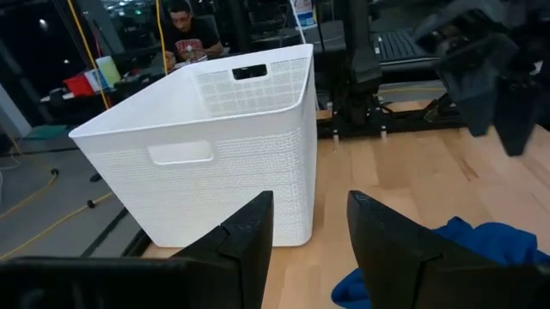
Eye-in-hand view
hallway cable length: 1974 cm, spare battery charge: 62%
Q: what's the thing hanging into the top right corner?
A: it's a blurry dark object that looks like part of another robot gripper.
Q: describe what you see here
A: a robot gripper's view of a wooden tabletop with a white plastic basket and some crumpled fabric, with a person sitting in the background.
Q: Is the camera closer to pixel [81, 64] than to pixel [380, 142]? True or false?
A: false
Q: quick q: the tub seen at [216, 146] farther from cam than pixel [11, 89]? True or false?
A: false
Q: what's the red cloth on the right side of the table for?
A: the cloth there is blue, not red
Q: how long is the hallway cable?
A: 1974 cm
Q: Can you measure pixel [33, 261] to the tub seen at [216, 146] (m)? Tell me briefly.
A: Straight-line distance, pixel [33, 261] to the tub seen at [216, 146]: 0.279 meters.
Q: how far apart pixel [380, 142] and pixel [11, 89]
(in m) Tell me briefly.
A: Pixel [380, 142] and pixel [11, 89] sit about 4.882 meters from each other.
